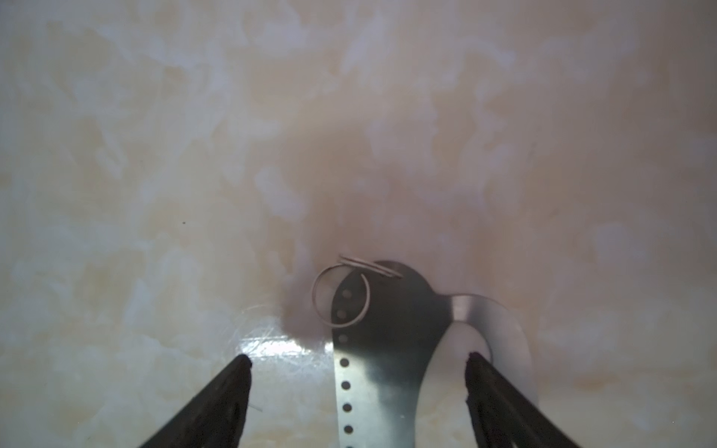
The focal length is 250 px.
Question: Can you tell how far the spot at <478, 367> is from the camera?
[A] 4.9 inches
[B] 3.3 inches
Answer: [B]

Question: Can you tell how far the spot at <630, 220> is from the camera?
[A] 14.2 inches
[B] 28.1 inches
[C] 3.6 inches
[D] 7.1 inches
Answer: [C]

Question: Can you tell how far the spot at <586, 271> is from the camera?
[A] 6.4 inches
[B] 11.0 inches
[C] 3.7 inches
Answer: [C]

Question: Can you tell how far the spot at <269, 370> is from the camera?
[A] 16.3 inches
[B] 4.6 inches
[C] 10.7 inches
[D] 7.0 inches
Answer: [B]

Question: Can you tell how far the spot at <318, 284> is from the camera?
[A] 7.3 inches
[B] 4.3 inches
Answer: [B]

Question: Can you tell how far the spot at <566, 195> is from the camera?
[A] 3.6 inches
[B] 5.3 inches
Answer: [A]

